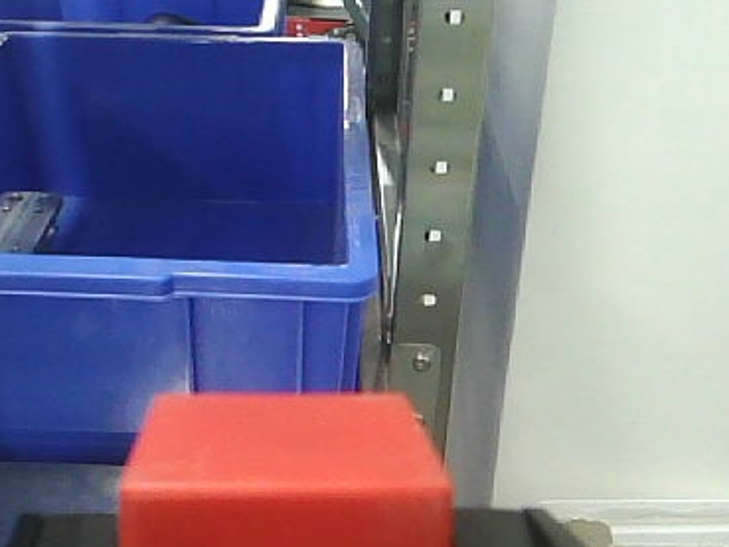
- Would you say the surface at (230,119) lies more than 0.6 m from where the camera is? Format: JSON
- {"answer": true}
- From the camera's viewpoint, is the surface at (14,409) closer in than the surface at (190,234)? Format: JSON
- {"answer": true}
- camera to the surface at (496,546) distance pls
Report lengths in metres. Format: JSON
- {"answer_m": 0.112}
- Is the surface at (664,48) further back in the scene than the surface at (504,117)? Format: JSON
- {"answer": false}
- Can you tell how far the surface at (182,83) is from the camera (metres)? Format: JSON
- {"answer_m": 0.922}
